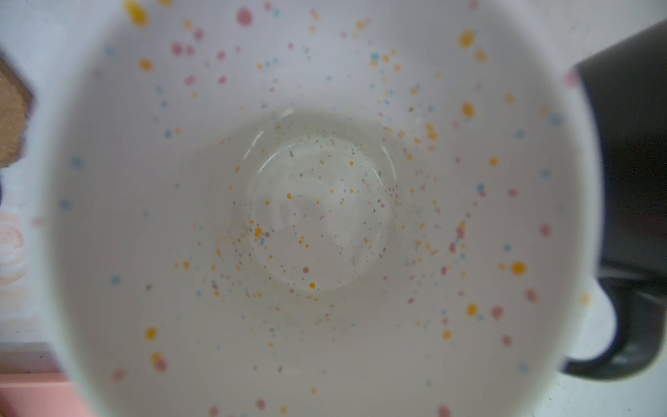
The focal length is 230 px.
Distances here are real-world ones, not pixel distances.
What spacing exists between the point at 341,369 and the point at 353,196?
0.086m

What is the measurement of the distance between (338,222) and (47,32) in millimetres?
181

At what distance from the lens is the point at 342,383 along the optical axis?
7.0 cm

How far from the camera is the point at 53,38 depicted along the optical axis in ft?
0.404

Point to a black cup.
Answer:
[635,181]

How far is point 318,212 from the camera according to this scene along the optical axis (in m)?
0.140

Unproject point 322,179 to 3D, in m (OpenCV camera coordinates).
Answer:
(-0.002, -0.023, 0.138)

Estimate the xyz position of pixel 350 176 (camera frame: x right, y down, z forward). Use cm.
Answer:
(1.4, -2.4, 13.8)

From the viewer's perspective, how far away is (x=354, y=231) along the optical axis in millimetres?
142

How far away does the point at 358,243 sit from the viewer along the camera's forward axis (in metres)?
0.143

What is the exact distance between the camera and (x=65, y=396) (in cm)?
14.0

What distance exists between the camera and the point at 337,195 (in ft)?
0.457

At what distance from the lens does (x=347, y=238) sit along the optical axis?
0.468 ft
